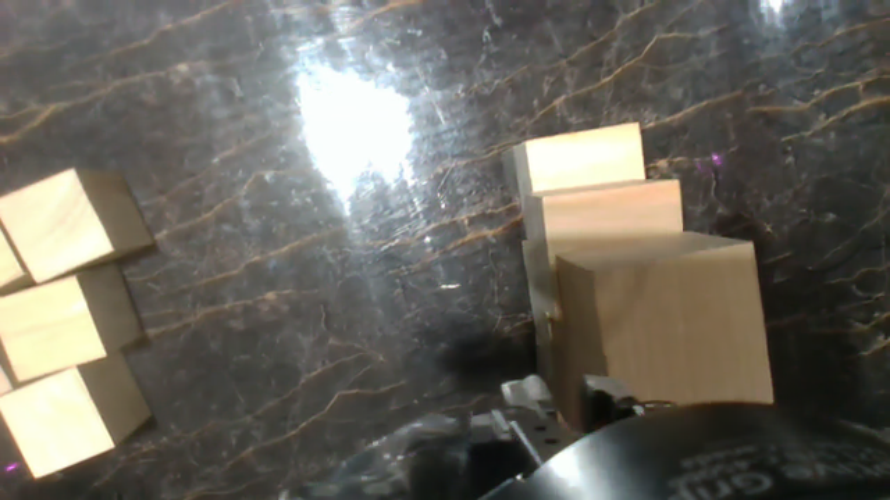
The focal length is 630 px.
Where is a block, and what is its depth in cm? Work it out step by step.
Pixel: (73, 220)
Edges: (53, 175), (90, 262)
Size in the image = √((90 − 53)² + (262 − 175)²) = 95 px
Real size ≈ 4.9 cm
Depth = focal length × real size ÷ size in the image = 630 × 4.9 ÷ 95 = 32.5 cm
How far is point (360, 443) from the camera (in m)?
0.406
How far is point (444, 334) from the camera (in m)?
0.400
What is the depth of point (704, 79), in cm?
38.6
